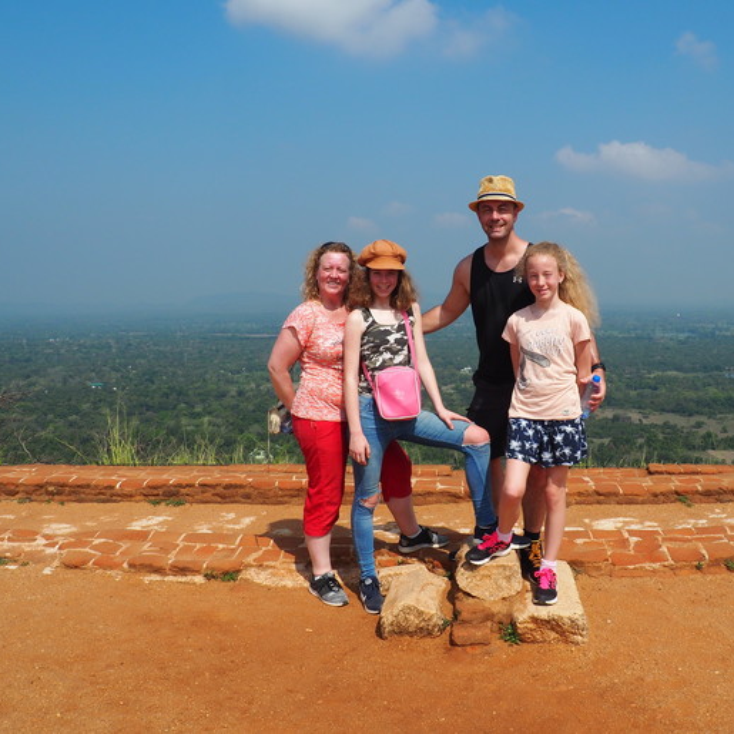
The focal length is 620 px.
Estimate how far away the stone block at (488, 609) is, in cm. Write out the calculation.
Endpoints: (453, 600), (522, 600)
Real size ~ 32.5 cm
Size in the image = 522 - 453 = 69 px
Depth = focal length * real size / size in the image = 620 * 32.5 / 69 = 292.0 cm
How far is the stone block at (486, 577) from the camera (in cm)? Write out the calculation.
Endpoints: (453, 575), (522, 575)
Real size ~ 33.6 cm
Size in the image = 522 - 453 = 69 px
Depth = focal length * real size / size in the image = 620 * 33.6 / 69 = 301.9 cm
